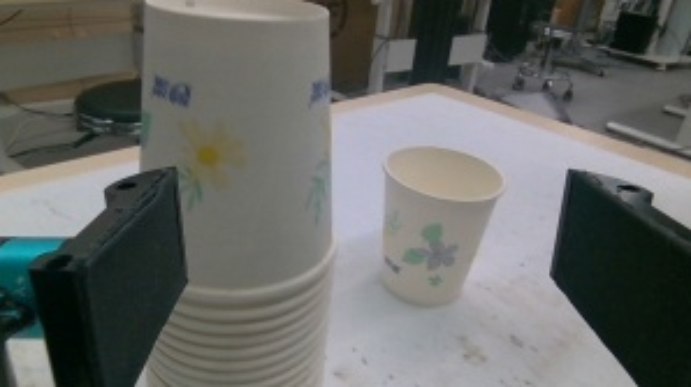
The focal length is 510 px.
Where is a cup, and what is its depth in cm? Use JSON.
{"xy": [425, 237], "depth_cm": 28.1}
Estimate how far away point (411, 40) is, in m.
2.372
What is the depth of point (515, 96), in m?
2.147
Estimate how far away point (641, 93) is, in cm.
342.3
